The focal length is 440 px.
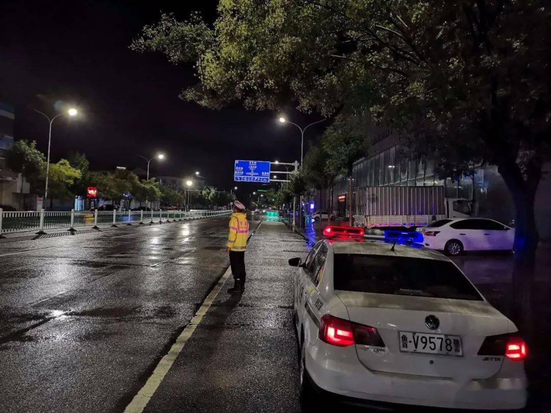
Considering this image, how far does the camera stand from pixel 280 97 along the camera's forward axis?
970 centimetres

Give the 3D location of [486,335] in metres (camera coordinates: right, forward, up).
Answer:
(1.56, 3.21, -0.95)

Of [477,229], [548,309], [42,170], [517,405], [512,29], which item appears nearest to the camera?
[517,405]

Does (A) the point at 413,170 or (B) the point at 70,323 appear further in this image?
(A) the point at 413,170

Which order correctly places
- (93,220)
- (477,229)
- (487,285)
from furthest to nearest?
(93,220) > (477,229) > (487,285)

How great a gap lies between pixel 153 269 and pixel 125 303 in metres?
3.98

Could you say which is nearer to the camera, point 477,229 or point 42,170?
point 477,229

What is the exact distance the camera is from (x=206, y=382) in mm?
4172

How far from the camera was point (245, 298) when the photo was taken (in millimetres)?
8164

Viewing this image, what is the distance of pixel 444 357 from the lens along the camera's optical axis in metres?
3.15

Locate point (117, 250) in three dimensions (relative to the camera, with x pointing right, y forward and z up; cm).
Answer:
(-573, 1584, -160)

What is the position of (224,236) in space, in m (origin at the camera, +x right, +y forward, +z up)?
(-2.85, 24.23, -1.69)

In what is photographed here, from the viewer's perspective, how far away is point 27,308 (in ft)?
22.8

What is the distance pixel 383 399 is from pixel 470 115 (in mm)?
4681

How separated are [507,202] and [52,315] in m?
21.5

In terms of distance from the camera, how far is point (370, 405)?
3.15 m

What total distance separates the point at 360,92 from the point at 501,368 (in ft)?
18.9

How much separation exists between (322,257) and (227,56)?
5.45m

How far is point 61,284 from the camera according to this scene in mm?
8992

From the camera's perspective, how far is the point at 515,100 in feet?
18.7

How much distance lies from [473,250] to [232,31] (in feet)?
38.4

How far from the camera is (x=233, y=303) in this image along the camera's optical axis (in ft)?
25.1
